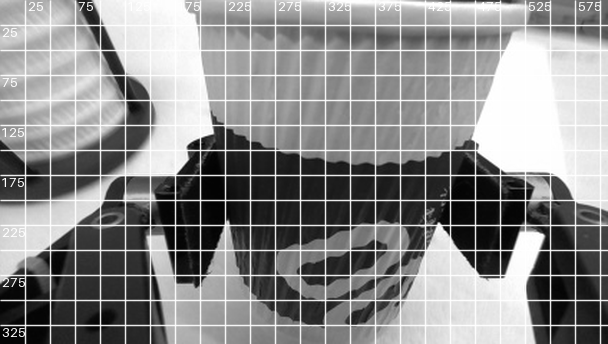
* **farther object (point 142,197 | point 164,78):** point 164,78
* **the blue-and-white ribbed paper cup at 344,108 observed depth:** 5.3cm
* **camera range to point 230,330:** 12.1cm
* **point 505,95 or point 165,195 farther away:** point 505,95
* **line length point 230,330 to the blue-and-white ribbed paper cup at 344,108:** 10.5cm
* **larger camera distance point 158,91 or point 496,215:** point 158,91
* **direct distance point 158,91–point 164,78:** 1.6cm
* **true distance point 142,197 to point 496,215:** 8.4cm
